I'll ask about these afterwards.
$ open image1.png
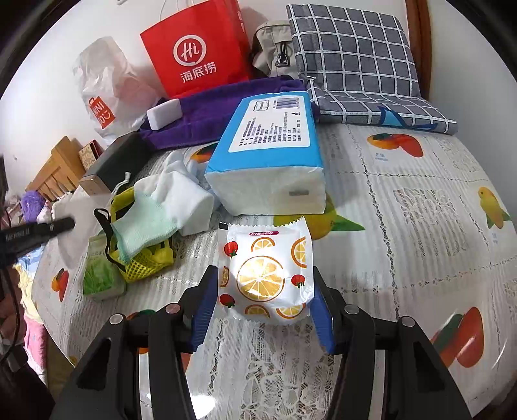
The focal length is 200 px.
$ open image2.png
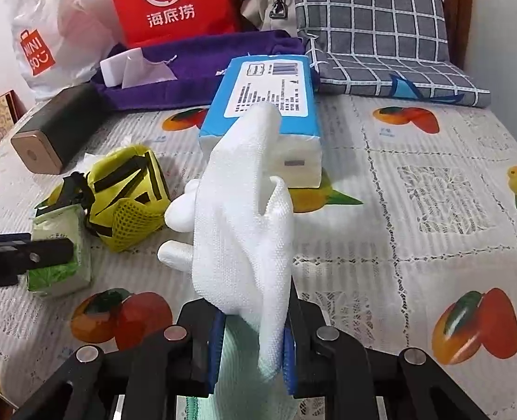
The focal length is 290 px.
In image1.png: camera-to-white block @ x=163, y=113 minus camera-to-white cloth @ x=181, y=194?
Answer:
0.19 meters
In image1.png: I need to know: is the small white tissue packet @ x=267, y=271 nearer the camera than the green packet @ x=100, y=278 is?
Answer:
yes
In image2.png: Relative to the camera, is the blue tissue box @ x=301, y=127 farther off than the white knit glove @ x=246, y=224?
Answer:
yes
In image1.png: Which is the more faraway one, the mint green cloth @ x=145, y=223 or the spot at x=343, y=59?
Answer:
the spot at x=343, y=59
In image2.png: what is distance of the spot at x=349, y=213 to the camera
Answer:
0.21 meters
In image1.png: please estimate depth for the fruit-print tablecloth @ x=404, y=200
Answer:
0.15 meters
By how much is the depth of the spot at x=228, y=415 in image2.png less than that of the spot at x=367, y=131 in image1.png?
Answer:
0.14 meters
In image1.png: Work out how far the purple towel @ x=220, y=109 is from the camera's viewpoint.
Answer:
0.36 meters
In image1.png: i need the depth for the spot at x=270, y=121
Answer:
0.17 meters
